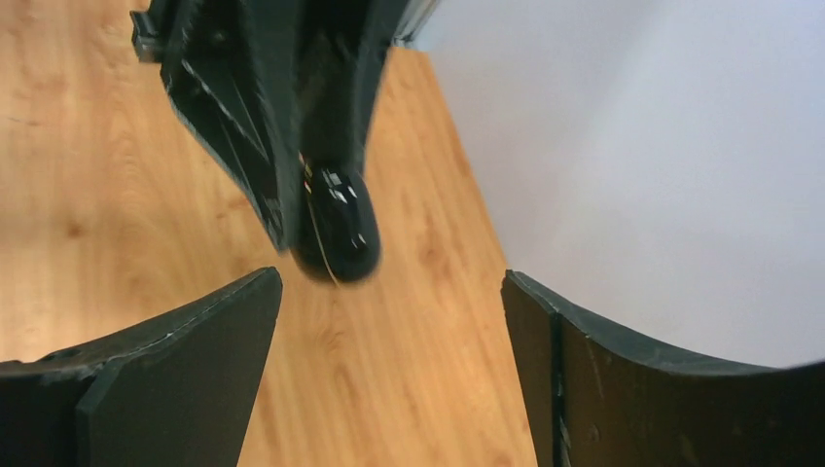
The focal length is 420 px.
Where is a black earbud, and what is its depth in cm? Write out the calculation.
Position in the image: (336, 253)
Endpoints: (333, 279), (348, 169)
Span in the image = √((348 - 333)² + (279 - 169)²) = 111 px
Physical span ≈ 4.4 cm
Depth = focal length · physical span / span in the image = 420 · 4.4 / 111 = 16.6 cm
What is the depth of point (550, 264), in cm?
65.9
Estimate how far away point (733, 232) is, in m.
0.462
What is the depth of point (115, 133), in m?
0.482
